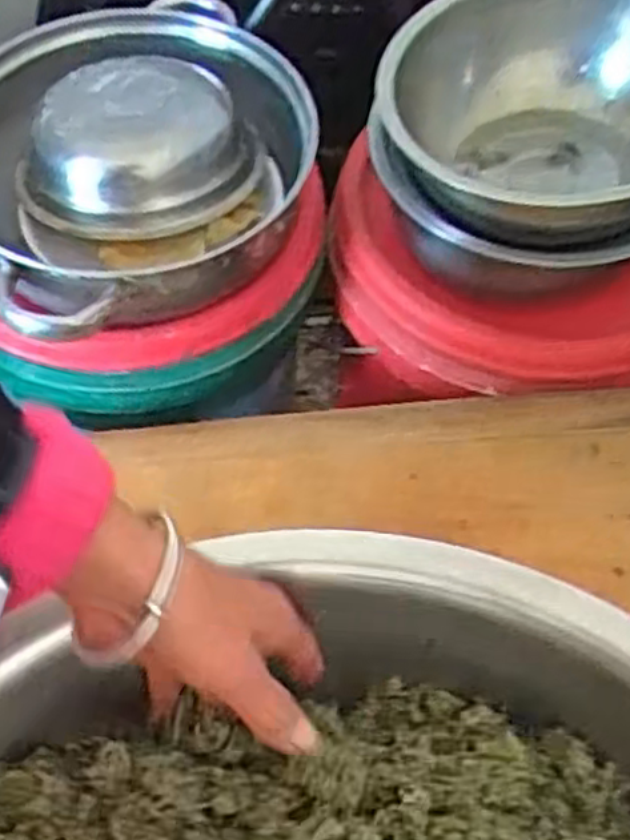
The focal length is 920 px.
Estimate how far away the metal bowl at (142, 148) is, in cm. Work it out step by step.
Edges: (23, 158), (266, 158)
Physical size ≈ 17.2 cm
Size in pixels = 266 − 23 = 243 px
Depth = focal length × physical size / size in pixels = 920 × 17.2 / 243 = 65.1 cm
